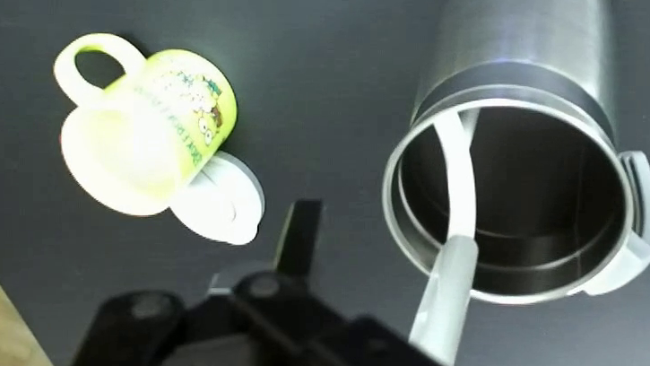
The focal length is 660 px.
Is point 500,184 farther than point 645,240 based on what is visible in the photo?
Yes

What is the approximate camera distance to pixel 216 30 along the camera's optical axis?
1.578 ft

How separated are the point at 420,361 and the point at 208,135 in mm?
398

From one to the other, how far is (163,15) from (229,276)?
247 millimetres

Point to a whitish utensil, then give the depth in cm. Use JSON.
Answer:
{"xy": [462, 196], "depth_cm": 22.9}

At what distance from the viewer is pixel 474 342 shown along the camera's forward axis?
57.9 cm

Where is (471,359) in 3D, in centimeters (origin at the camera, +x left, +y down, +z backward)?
(-13.2, 15.9, -59.1)

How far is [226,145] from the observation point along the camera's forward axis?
21.12 inches

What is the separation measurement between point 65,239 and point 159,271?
96mm

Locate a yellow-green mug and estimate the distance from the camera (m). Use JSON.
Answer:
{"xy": [181, 105], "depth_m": 0.452}

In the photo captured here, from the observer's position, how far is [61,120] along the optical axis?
1.883 ft

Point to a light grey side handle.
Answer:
(647, 224)

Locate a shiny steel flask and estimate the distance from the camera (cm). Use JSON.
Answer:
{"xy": [535, 6], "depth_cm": 27.5}

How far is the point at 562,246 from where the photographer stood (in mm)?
246

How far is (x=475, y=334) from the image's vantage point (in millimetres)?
573

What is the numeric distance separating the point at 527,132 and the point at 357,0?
0.700ft

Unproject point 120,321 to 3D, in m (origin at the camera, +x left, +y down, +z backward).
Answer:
(0.032, 0.022, -0.107)

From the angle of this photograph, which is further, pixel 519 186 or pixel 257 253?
pixel 257 253

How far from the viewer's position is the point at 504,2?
28.2cm

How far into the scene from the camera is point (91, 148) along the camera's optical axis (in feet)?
1.510

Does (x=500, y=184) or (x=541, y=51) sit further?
(x=500, y=184)

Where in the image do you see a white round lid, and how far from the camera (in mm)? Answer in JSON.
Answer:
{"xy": [223, 197], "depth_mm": 548}
